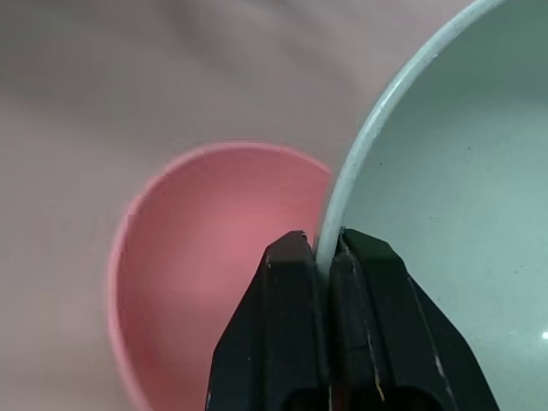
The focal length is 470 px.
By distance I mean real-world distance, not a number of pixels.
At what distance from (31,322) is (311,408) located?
0.145 meters

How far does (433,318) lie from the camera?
0.224ft

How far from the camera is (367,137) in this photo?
0.258ft

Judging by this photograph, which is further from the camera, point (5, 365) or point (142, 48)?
point (142, 48)

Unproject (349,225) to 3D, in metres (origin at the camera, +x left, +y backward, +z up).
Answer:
(-0.016, -0.100, -0.004)

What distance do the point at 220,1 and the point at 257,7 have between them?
3.1cm

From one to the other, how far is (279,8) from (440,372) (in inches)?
13.13

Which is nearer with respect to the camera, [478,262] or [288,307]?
[288,307]

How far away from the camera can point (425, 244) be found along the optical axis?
4.64 inches

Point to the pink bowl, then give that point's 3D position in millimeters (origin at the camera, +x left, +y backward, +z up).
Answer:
(215, 268), at (26, -208, -28)

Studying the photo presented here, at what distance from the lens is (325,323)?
0.235 feet

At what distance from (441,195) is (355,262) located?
51 mm

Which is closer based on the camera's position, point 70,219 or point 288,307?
point 288,307

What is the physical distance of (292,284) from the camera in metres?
0.072

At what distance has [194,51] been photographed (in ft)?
0.921

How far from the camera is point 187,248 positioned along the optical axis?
205 millimetres

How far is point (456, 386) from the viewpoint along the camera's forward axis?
0.201 feet

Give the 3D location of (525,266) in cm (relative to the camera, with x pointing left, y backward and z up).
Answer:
(-7.0, -13.0, -1.7)
